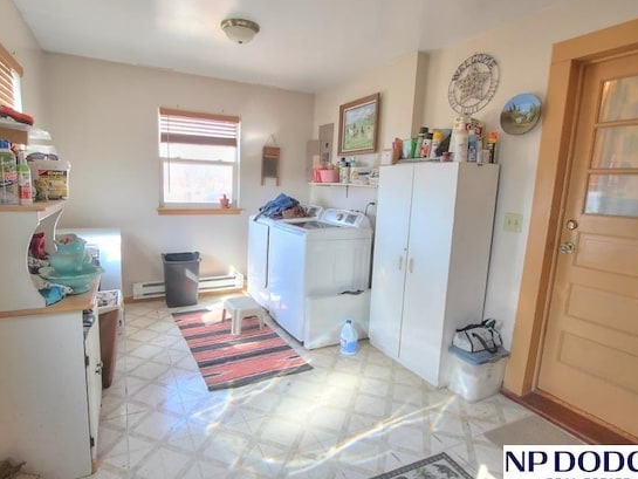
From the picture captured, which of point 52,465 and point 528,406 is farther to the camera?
point 528,406

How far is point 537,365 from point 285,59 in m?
2.94

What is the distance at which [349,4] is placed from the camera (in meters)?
2.13

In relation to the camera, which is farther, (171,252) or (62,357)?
(171,252)

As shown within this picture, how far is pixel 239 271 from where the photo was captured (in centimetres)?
416

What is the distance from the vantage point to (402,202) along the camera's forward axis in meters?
2.63

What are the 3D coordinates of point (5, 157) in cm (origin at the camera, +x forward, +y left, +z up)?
(128, 115, 30)

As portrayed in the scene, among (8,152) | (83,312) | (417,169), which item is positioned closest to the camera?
(8,152)

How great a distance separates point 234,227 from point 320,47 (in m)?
2.06

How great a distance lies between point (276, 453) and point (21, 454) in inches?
42.5

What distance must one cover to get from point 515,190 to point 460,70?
95cm

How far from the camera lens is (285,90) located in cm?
410

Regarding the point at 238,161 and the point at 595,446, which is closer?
the point at 595,446

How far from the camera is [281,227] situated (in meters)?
3.18

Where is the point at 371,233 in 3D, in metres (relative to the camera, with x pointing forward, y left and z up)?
(3.14, -0.44, 0.05)

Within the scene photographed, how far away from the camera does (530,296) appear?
2.27 meters

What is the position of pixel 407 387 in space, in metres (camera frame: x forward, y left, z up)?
(2.43, -0.58, -0.96)

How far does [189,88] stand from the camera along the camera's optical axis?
142 inches

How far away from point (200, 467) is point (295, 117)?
3.56m

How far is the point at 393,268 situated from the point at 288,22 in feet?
5.98

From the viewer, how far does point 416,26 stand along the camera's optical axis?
2418mm

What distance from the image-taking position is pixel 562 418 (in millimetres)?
2174

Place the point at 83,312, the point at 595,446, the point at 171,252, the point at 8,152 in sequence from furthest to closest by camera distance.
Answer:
1. the point at 171,252
2. the point at 595,446
3. the point at 83,312
4. the point at 8,152
